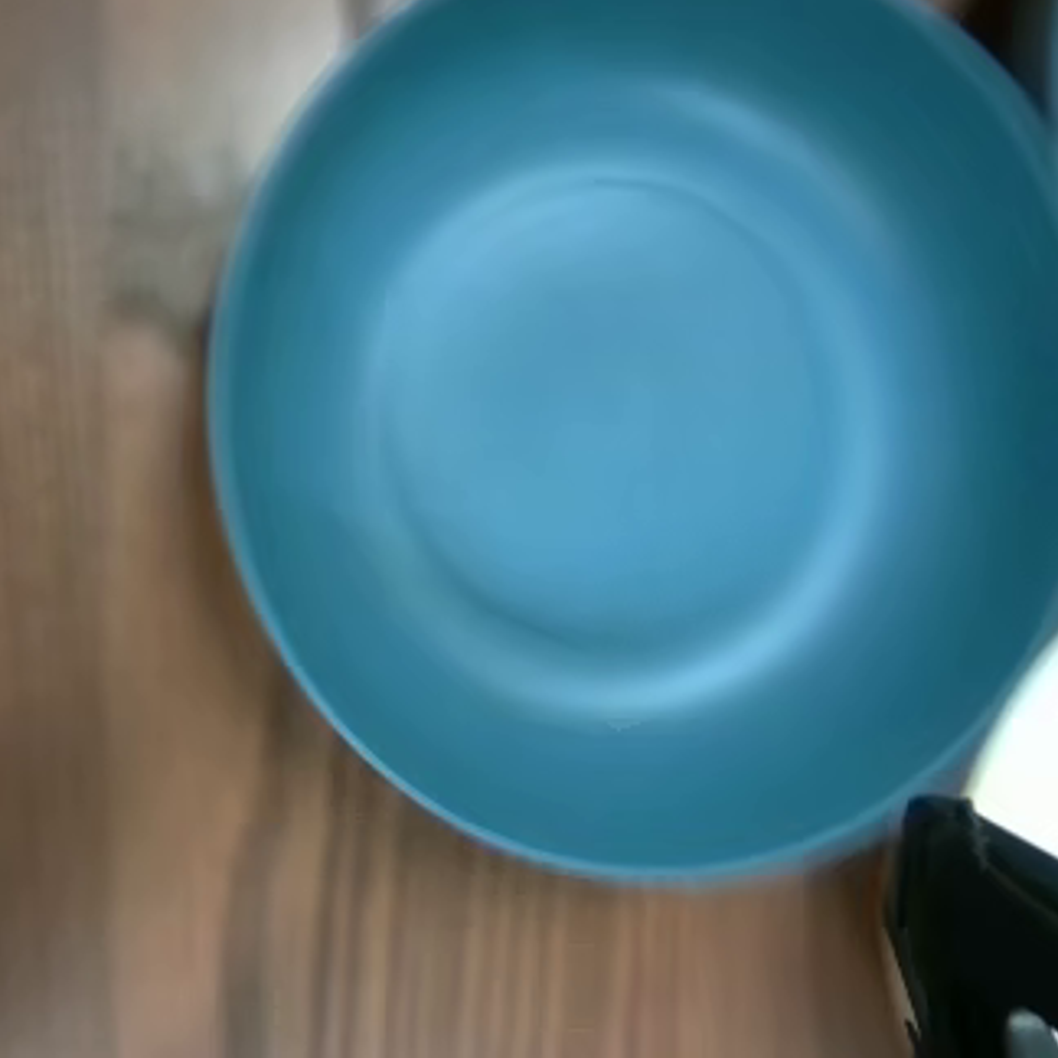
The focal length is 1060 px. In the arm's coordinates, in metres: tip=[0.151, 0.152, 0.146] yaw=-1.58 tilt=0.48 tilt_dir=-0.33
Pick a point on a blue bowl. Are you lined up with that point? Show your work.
Blue bowl: at (671, 390)
Spot straight below the gripper: (283, 637)
Offset right in the picture ≈ 0.100 m
Offset up in the picture ≈ 0.056 m
Picture right, in the arm's axes = (cos(yaw), sin(yaw)) = (cos(-1.58), sin(-1.58)) = (-0.009, -1.000)
Picture up, in the arm's axes = (-sin(yaw), cos(yaw)) = (1.000, -0.009)
Move = offset right × picture right + offset up × picture up = 0.100 × (-0.009, -1.000) + 0.056 × (1.000, -0.009) = (0.055, -0.101) m
Target = tip + move = (0.151, 0.152) + (0.055, -0.101) = (0.206, 0.051) m
Distance to move = √(0.055² + (-0.101)²) = 0.115 m
Lined up (within 0.02 m)? 0.115 ≥ 0.02, so no
